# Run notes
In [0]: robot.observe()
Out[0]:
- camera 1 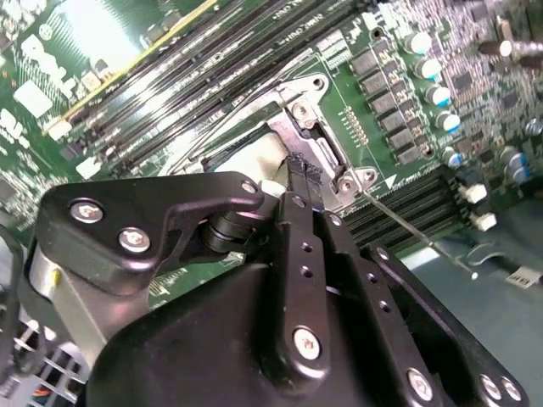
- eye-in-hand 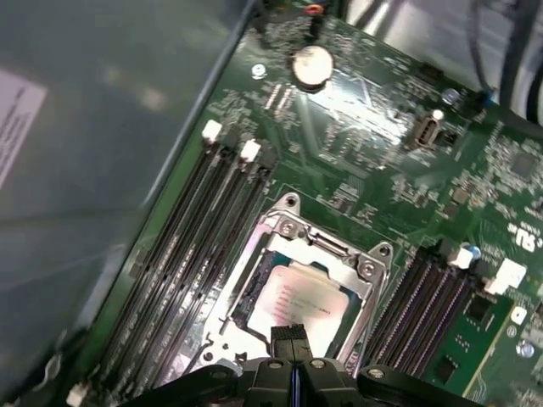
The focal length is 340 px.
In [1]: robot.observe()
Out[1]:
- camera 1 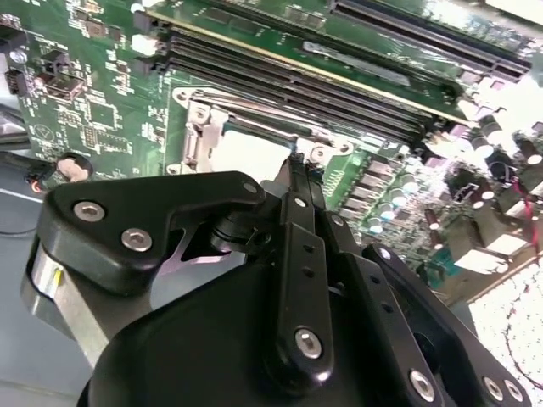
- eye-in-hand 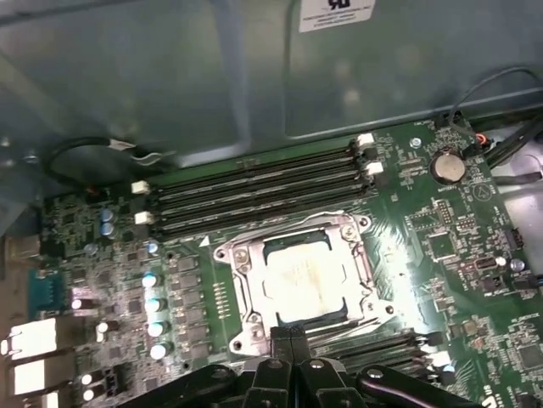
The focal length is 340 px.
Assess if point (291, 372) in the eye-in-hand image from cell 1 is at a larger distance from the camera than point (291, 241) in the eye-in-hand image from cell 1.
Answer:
no
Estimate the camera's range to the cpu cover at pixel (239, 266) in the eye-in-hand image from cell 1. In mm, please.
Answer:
Roughly 208 millimeters.
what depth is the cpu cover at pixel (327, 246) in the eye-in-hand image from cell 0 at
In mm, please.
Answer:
I'd estimate 173 millimeters.
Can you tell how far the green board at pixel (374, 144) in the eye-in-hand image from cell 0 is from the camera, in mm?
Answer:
Depth: 176 millimeters.
